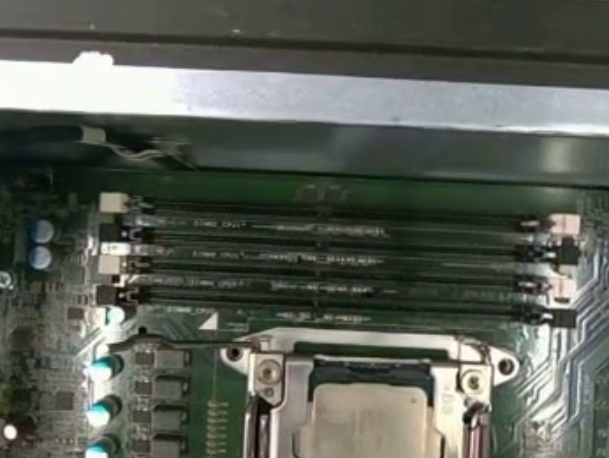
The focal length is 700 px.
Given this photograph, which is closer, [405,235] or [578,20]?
[578,20]

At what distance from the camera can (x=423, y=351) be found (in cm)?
24.0

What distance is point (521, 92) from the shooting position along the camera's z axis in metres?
0.095

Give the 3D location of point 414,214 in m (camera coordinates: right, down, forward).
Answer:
(0.038, -0.005, 0.242)

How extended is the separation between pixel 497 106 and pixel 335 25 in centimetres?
2.4

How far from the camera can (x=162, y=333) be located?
24.1 cm

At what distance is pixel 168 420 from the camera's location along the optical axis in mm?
234

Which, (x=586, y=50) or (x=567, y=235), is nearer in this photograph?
(x=586, y=50)

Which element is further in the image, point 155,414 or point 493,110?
point 155,414

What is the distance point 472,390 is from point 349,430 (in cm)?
4.4

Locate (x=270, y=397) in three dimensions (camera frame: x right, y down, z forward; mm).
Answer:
(-12, 57, 238)

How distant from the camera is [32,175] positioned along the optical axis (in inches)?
9.47

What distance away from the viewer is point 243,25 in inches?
3.67

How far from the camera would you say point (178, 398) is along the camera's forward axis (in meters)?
0.235

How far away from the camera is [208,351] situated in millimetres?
241

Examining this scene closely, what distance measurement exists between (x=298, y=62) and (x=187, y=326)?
0.532 feet

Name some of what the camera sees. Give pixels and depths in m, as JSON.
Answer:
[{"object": "silver cpu cover", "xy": [273, 421], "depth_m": 0.234}]

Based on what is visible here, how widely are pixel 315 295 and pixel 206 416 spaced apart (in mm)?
57
